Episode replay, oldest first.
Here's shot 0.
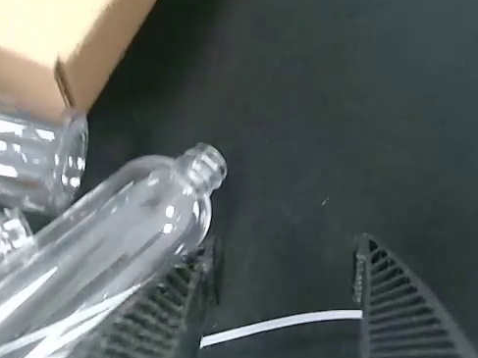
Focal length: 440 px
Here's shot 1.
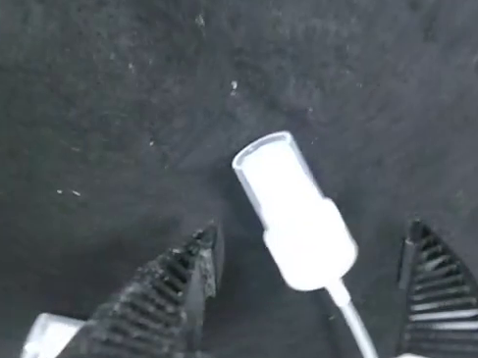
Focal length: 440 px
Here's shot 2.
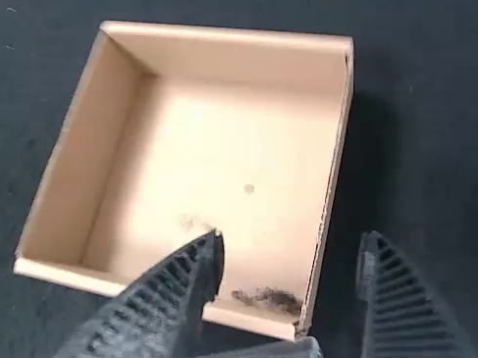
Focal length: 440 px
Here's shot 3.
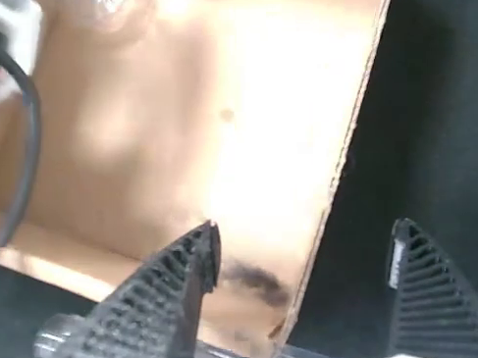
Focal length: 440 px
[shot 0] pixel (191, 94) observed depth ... 8.1 inches
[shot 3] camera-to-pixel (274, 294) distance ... 7.0 inches
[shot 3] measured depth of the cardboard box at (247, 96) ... 7.7 inches
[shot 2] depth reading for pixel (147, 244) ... 11.1 inches
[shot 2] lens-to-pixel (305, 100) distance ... 10.9 inches
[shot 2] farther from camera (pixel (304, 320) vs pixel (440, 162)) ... pixel (440, 162)
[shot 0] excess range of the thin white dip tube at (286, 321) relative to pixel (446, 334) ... 3.9 inches
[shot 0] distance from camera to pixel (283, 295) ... 7.5 inches
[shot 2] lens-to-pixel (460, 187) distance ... 9.3 inches
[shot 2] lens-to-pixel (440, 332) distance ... 3.6 inches
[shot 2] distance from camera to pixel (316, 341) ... 9.2 inches
